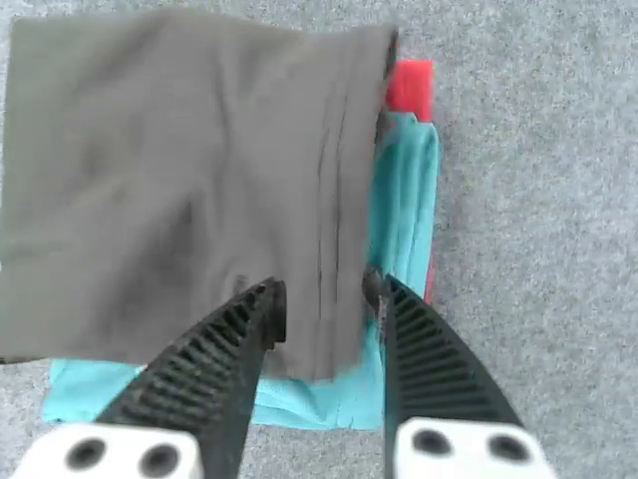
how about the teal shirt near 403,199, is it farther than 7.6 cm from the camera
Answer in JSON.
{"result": true}
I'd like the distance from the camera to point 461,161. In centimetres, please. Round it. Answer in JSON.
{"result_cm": 24}
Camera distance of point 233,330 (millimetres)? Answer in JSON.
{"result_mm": 110}
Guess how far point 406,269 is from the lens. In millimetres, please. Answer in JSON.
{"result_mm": 188}
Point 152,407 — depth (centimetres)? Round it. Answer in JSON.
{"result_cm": 8}
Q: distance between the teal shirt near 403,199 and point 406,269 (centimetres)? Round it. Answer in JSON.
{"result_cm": 3}
